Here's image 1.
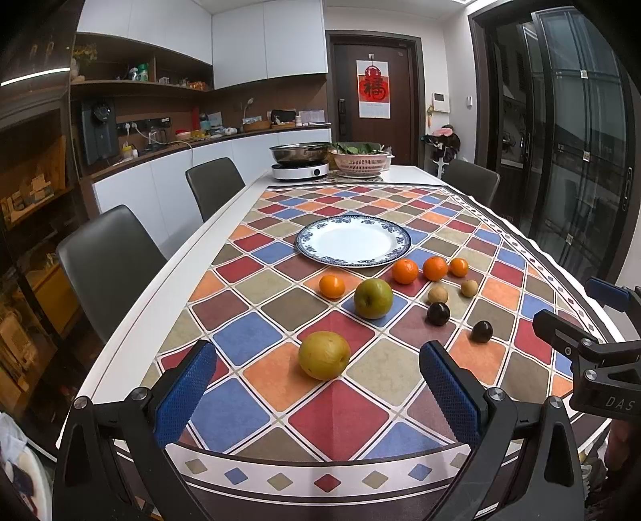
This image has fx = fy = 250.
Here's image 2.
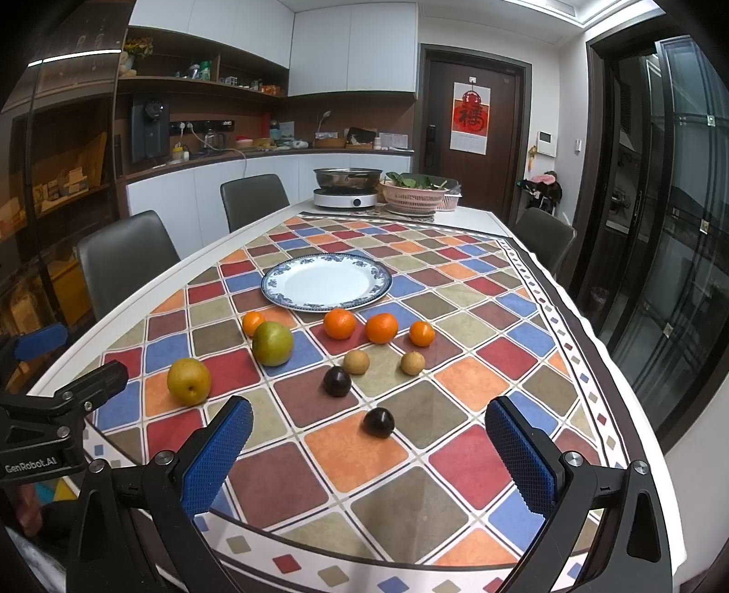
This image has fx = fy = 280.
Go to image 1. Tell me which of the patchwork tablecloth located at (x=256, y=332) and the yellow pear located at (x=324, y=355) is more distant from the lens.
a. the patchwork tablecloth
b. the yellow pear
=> a. the patchwork tablecloth
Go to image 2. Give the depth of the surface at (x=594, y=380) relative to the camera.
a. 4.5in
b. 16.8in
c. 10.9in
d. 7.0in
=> c. 10.9in
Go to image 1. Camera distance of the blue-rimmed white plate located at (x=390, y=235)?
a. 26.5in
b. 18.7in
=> b. 18.7in
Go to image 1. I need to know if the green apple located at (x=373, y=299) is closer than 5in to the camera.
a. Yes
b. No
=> b. No
